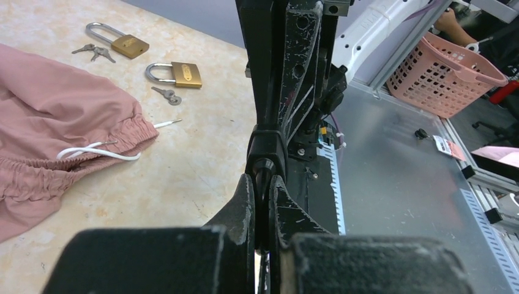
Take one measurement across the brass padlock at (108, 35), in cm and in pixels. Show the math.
Actual size ~ 12.2 cm
Endpoints: (87, 25), (143, 52)
Size in pixels = sqrt((143 - 87)**2 + (52 - 25)**2) = 62 px
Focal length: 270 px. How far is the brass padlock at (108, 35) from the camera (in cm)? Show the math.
Depth = focal length * actual size / size in pixels = 270 * 12.2 / 62 = 53.1 cm
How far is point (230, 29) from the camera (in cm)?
71.1
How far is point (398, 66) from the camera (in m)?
0.761
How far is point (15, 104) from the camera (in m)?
0.341
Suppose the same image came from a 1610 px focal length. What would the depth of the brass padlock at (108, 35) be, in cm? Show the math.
Depth = focal length * actual size / size in pixels = 1610 * 12.2 / 62 = 316.8 cm
